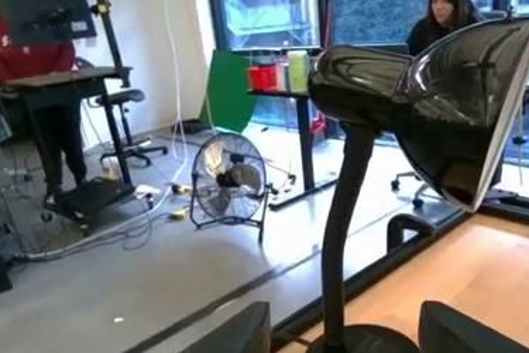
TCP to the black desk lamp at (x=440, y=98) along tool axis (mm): 221
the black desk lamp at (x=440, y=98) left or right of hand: right
